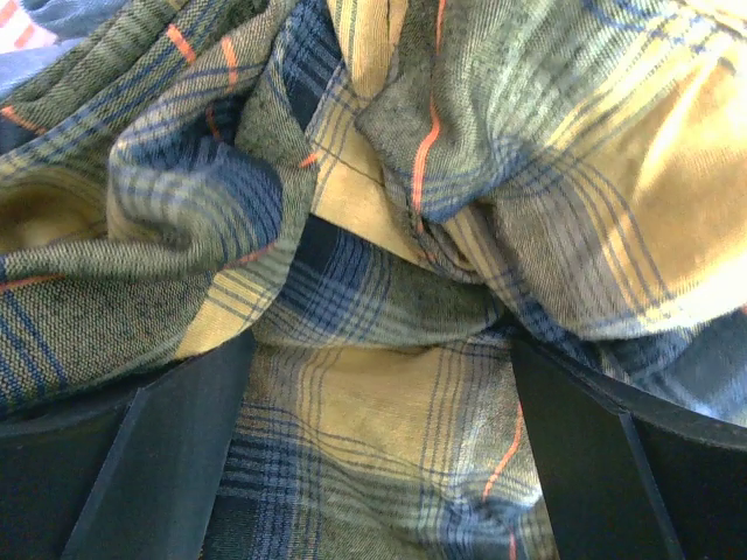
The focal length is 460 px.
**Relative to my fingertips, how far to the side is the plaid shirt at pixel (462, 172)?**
It comes to 18 mm to the right.

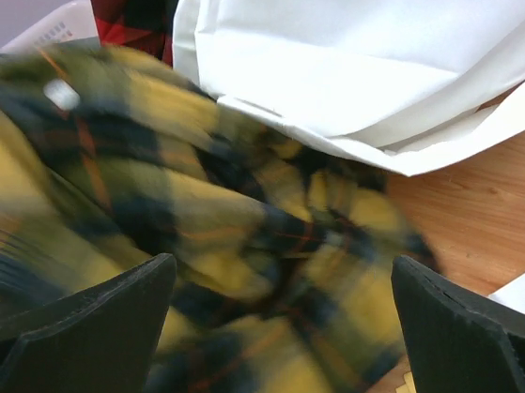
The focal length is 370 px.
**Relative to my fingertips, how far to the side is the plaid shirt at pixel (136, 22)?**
It comes to 153 mm to the left.

